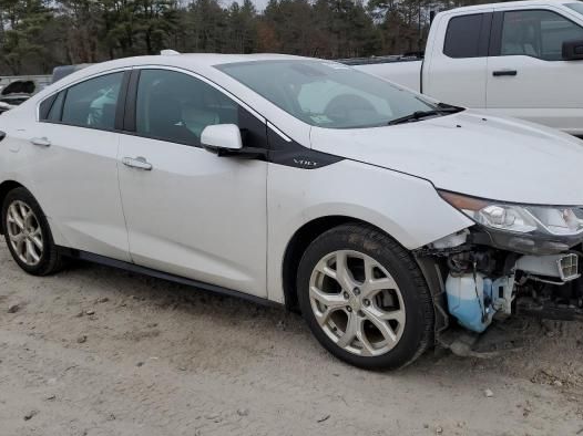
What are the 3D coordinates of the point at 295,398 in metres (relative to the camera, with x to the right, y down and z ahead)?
(0.02, 0.85, 2.91)

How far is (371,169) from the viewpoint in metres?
2.85

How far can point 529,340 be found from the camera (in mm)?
3262

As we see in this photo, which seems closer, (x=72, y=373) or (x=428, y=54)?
(x=72, y=373)

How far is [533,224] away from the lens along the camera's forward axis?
8.45 ft

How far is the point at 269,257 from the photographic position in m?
3.24

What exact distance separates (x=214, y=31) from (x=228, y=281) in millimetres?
57734

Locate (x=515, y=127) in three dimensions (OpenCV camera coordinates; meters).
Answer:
(1.32, -0.53, 3.61)

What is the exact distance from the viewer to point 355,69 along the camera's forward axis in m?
4.42

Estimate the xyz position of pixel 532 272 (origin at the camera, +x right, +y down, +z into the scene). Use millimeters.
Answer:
(1058, 241, 2698)

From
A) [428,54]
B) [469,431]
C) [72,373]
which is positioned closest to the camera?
[469,431]

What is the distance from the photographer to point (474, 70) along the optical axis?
727 centimetres

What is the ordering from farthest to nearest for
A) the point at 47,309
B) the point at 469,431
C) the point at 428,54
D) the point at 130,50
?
the point at 130,50
the point at 428,54
the point at 47,309
the point at 469,431

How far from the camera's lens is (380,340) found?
304 cm

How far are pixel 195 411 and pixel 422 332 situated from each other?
1096mm

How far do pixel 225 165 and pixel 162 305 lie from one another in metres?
1.26

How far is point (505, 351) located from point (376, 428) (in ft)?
3.03

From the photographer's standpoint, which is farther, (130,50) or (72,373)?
(130,50)

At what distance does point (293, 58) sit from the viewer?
4.14 metres

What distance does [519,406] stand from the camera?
2.72 metres

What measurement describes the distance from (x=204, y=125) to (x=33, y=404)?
5.48 ft

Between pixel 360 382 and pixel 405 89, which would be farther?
pixel 405 89

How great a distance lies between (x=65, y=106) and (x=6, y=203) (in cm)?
99
